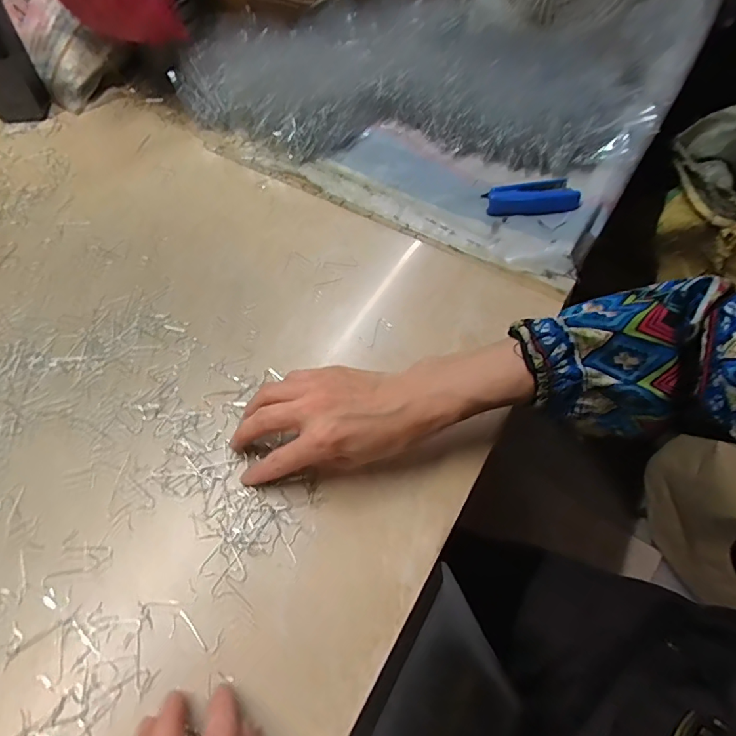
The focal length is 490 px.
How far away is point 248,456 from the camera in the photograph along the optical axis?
0.381m

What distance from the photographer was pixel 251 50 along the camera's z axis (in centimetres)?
58.8

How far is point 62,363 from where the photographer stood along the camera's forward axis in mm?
419

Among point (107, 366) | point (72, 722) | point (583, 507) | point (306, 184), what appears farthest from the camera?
point (583, 507)

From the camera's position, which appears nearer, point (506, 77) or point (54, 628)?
point (54, 628)

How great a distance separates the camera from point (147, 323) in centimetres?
44.5

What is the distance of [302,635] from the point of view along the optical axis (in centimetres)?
31.6

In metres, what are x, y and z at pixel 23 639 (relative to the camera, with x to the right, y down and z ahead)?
(-0.218, 0.171, 0.309)

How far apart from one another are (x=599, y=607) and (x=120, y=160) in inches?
28.23

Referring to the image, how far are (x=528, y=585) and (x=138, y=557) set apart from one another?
0.403 meters

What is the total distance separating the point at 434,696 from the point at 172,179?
56.1 cm

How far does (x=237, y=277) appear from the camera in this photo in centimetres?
48.4

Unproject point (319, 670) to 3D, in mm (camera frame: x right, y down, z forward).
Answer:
(-31, 190, 307)

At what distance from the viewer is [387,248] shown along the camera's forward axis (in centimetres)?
51.5

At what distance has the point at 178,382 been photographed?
41.4cm

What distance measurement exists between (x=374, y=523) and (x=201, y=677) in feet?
0.473

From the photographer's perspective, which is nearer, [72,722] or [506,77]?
[72,722]

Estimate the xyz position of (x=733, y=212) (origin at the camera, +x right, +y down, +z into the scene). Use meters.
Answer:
(0.448, -0.190, 0.599)

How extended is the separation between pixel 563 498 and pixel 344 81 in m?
0.981

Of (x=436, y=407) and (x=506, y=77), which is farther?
(x=506, y=77)

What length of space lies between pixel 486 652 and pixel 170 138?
0.634 meters

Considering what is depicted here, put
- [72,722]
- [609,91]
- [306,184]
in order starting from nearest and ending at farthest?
[72,722], [306,184], [609,91]

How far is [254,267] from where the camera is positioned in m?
0.494
